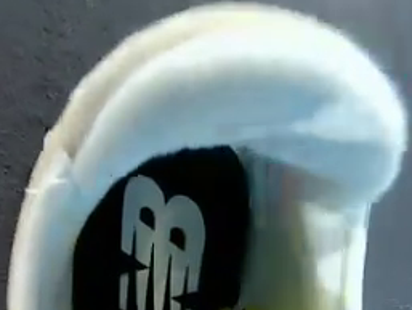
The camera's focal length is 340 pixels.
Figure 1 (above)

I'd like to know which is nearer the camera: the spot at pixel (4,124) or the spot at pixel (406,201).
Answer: The spot at pixel (4,124).
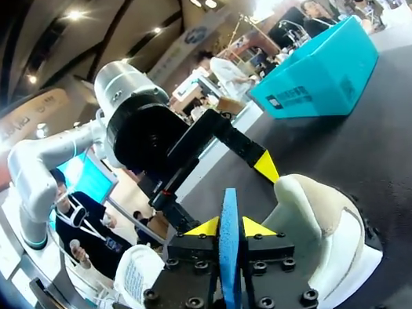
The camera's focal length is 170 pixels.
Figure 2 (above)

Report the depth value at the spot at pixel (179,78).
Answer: 243.8 inches.
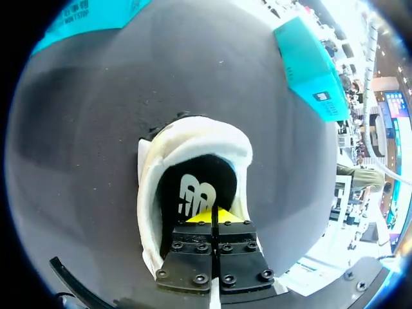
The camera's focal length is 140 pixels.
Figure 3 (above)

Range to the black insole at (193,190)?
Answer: 3.9 inches.
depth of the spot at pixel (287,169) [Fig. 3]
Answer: 11.1 inches.
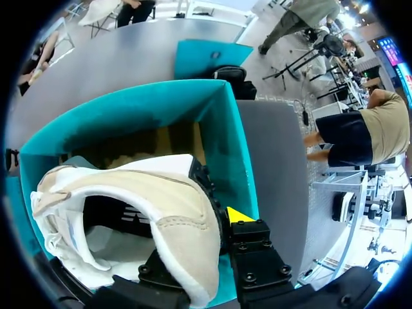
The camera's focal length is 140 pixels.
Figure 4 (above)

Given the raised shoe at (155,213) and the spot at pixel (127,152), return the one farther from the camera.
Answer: The spot at pixel (127,152).
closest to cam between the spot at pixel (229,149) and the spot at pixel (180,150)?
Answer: The spot at pixel (229,149).
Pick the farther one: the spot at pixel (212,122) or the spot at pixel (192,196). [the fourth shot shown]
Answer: The spot at pixel (212,122).
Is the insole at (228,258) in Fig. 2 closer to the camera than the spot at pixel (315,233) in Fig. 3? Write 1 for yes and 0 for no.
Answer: 1
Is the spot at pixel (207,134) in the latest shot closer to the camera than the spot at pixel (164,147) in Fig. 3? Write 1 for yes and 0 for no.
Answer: 0
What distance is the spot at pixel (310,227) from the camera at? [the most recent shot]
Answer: 58.0 inches.
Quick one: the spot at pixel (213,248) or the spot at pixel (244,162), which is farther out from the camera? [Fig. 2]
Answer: The spot at pixel (244,162).
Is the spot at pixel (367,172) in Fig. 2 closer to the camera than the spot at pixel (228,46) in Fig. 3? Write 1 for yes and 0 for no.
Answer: 1
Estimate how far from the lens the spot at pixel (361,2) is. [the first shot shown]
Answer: 7.9 inches.
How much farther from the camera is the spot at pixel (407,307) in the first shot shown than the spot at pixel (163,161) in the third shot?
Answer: 4.7 inches.
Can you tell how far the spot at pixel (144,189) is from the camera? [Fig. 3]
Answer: 2.8 inches.
